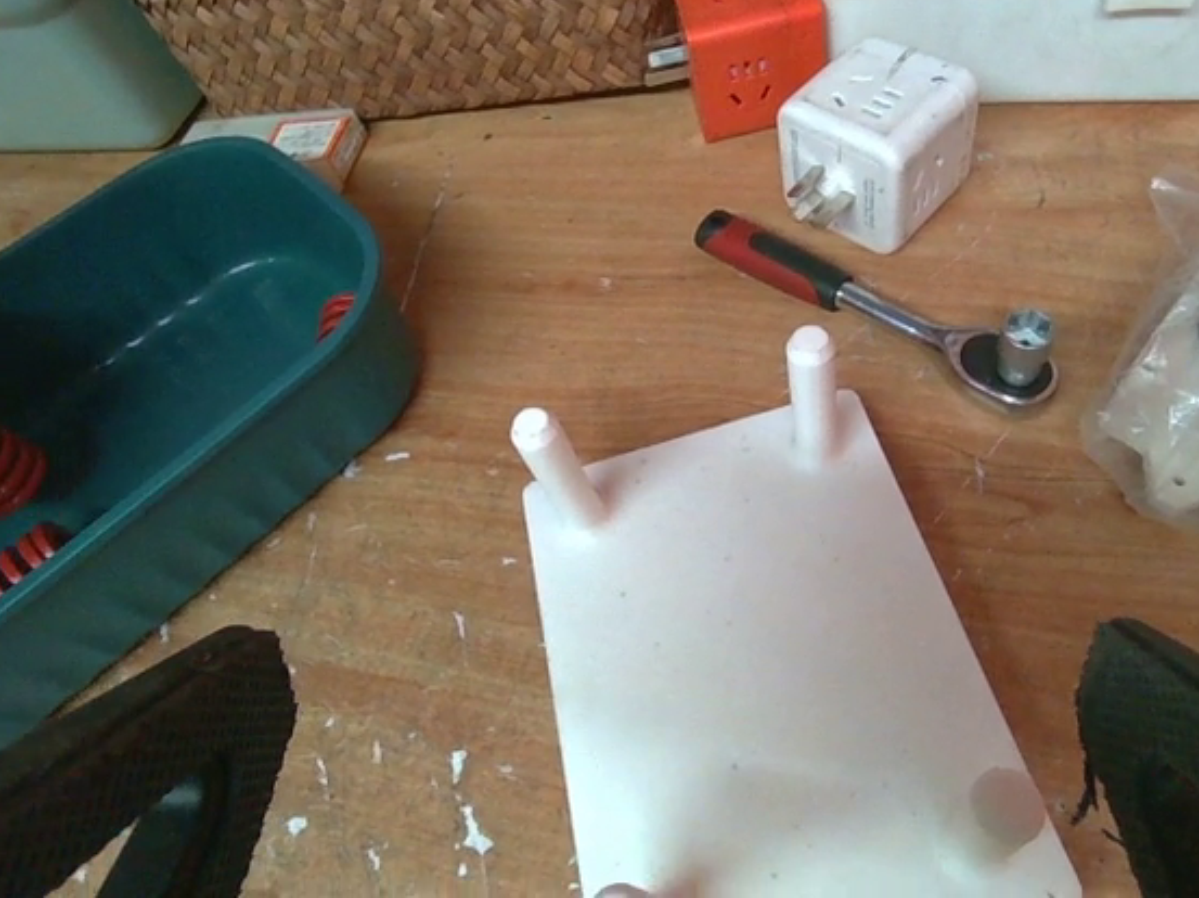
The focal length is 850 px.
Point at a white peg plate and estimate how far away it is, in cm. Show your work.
Position in the image: (770, 660)
Endpoints: (549, 672), (954, 609)
Span in pixels = √((954 - 549)² + (672 - 609)²) = 410 px
Real span ≈ 12.0 cm
Depth = focal length · real span / span in pixels = 850 · 12.0 / 410 = 24.9 cm
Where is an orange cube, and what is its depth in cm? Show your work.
Position in the image: (749, 42)
Endpoints: (689, 53), (827, 25)
Span in pixels = √((827 - 689)² + (53 - 25)²) = 141 px
Real span ≈ 6.0 cm
Depth = focal length · real span / span in pixels = 850 · 6.0 / 141 = 36.2 cm
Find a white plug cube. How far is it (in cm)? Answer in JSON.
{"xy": [879, 139], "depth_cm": 30.0}
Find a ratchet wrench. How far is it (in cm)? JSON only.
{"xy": [879, 302], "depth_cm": 31.4}
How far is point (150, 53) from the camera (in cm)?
44.4
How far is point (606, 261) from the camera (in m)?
0.367
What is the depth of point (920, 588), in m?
0.247
